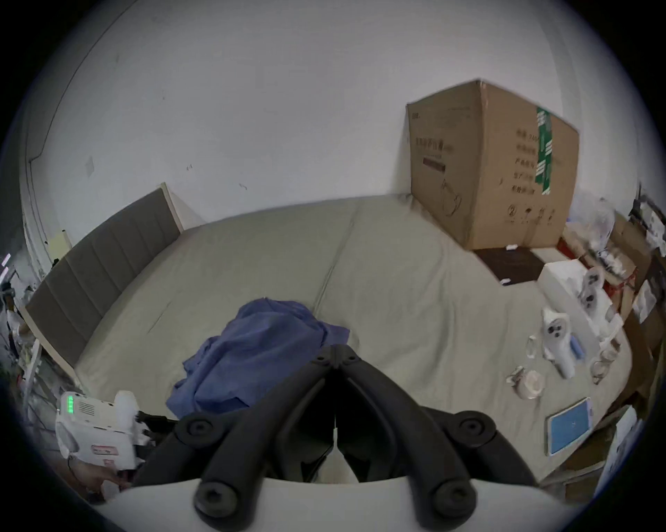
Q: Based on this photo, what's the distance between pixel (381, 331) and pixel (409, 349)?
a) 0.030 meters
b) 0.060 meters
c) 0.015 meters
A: b
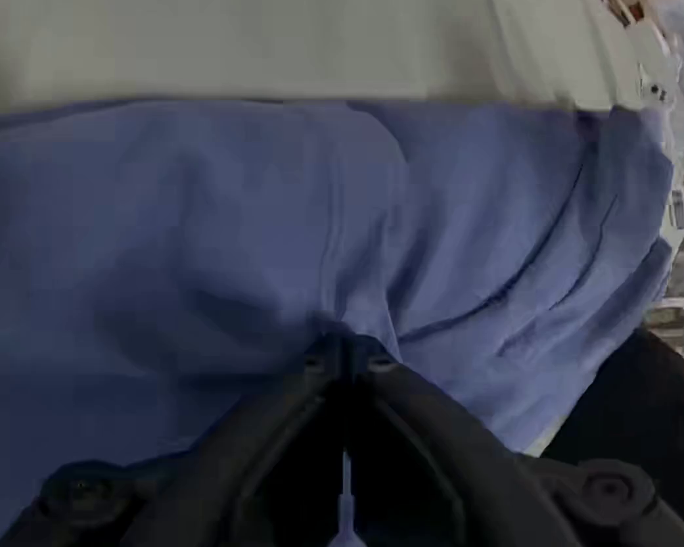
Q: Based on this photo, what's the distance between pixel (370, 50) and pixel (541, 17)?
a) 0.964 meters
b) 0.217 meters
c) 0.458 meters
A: b
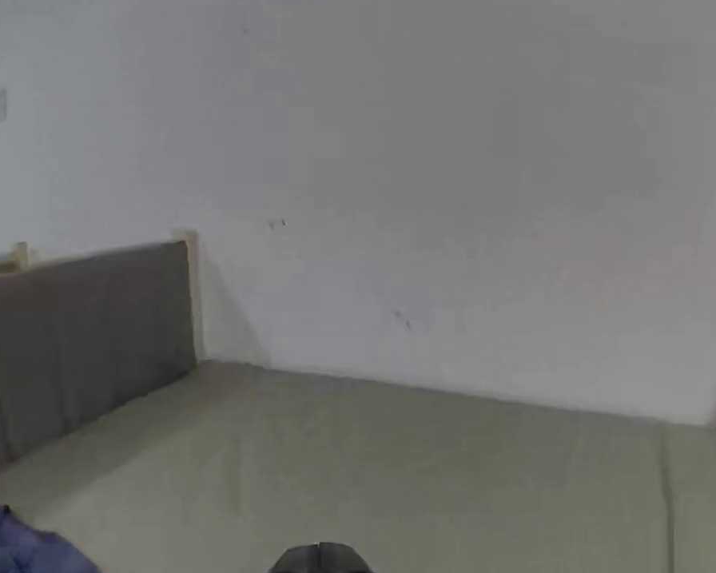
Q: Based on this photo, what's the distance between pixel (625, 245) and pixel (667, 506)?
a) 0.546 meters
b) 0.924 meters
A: a
